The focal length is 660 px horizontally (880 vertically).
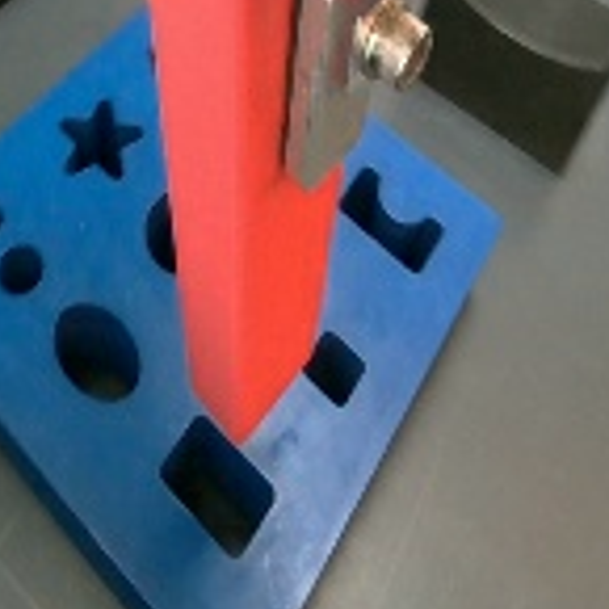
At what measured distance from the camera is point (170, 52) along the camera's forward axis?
5.20 inches

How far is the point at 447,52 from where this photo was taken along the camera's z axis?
454mm

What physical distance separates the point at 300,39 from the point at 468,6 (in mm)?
340

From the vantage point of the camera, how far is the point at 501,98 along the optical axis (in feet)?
1.48

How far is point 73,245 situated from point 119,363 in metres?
0.05

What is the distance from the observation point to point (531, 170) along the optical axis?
458mm

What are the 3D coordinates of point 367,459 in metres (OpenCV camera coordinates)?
(0.026, 0.050, 0.295)

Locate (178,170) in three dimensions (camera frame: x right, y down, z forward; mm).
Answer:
(-30, -24, 155)

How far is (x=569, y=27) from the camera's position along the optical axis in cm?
49.4

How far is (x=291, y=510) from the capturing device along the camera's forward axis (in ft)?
0.92

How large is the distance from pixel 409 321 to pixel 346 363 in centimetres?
3.4

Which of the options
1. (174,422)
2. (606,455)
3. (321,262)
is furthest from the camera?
(606,455)

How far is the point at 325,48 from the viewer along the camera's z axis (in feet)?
0.38

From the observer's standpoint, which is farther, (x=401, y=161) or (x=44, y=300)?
(x=401, y=161)

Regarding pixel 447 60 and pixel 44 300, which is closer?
pixel 44 300

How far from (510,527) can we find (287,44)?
27.7 centimetres

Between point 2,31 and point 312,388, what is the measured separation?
0.30 m

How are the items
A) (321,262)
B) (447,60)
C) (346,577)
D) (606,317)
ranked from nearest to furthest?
(321,262) < (346,577) < (606,317) < (447,60)

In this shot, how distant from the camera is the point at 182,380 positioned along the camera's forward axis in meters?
0.29

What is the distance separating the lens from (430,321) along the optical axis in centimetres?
33.1

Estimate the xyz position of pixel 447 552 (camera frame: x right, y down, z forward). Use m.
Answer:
(0.068, 0.090, 0.338)

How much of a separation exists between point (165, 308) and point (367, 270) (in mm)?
102
